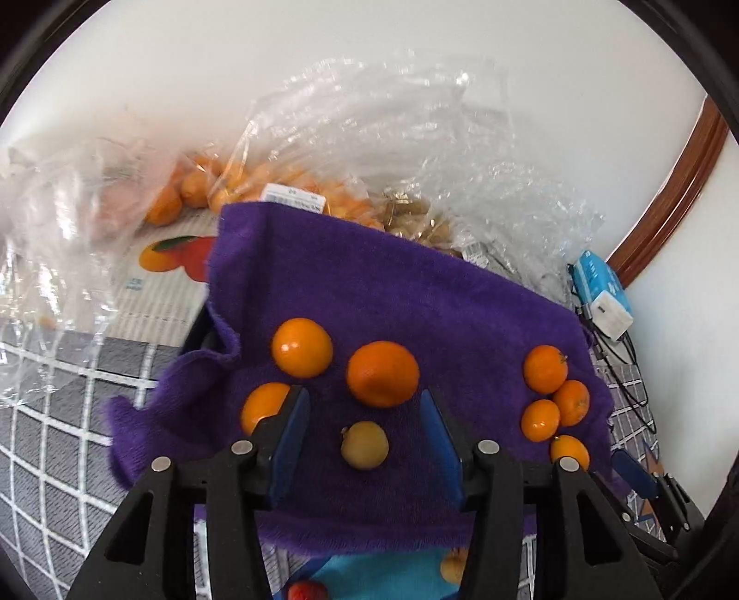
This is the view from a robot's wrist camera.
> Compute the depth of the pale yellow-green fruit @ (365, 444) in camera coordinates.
13.5 cm
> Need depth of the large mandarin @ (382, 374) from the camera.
14.9 cm
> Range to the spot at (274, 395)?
12.7 cm
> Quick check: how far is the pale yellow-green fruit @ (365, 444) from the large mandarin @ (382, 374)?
3.9 cm
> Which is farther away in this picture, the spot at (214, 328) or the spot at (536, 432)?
The spot at (536, 432)
